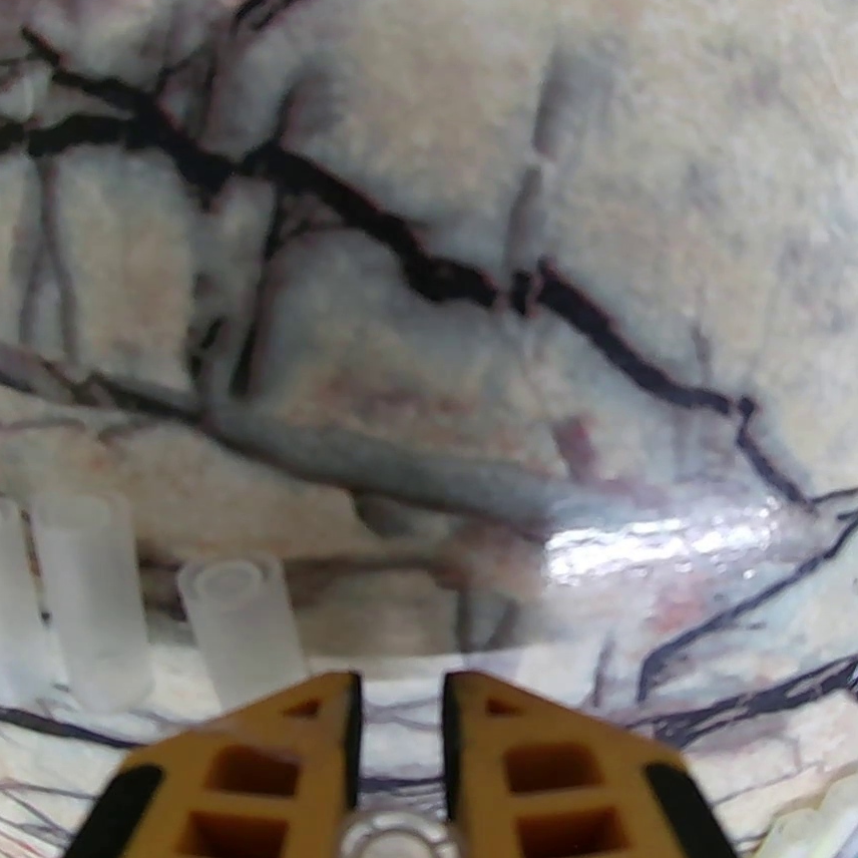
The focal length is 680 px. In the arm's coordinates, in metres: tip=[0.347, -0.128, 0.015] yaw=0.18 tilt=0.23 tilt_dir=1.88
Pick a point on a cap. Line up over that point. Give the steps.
Cap: pixel (396, 854)
Where the gripper would land: (369, 643)
Offset right in the image ≈ 0.004 m
Offset up in the image ≈ 0.009 m, after correcting for the viewing angle (in raw pixels, the point is below the landing spot)
Image right, in the arm's axes = (cos(yaw), sin(yaw)) = (cos(0.18), sin(0.18)) = (0.984, 0.179)
Image up, in the arm's axes = (-sin(yaw), cos(yaw)) = (-0.179, 0.984)
Move = offset right × image right + offset up × image up = 0.004 × (0.984, 0.179) + 0.009 × (-0.179, 0.984) = (0.002, 0.010) m
Target = tip + move = (0.347, -0.128) + (0.002, 0.010) = (0.349, -0.118) m
Length of the move = √(0.002² + 0.010²) = 0.010 m
Lined up before the move (within 0.02 m)? 0.010 < 0.02, so yes
